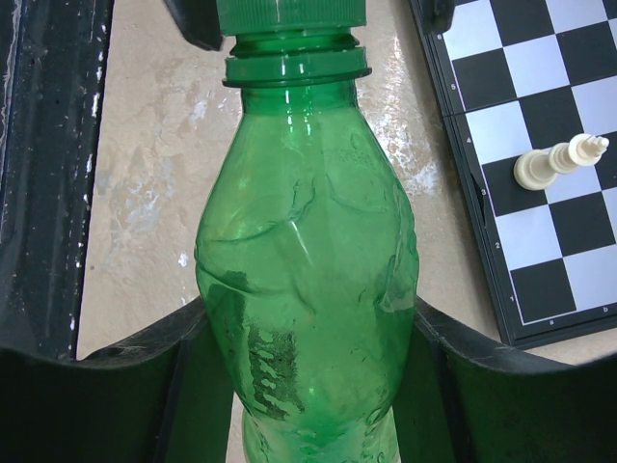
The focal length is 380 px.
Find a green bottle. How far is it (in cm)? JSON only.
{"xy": [307, 255], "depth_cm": 7.9}
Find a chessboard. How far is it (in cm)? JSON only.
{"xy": [523, 69], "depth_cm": 24.7}
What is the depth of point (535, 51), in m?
0.247
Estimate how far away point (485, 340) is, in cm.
8.4
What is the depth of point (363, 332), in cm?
8.6
